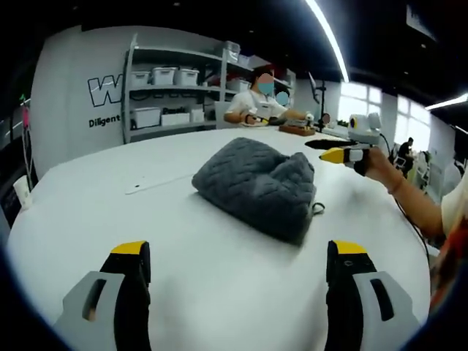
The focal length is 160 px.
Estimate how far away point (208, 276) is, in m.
0.133
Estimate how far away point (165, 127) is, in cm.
189.9
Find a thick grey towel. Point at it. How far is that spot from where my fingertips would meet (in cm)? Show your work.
Where the fingertips would meet: pixel (234, 235), depth ≈ 12.4 cm
Thick grey towel: pixel (260, 186), depth ≈ 20.8 cm
Ahead = object depth - fingertip depth = 20.8 - 12.4 = 8.4 cm
Right of the fingertips ≈ 3.4 cm
Down from the fingertips ≈ -3.6 cm
Total distance = √(ahead² + right² + down²) = √(8.4² + 3.4² + (-3.6)²) = 9.8 cm
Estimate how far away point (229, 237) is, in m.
0.188
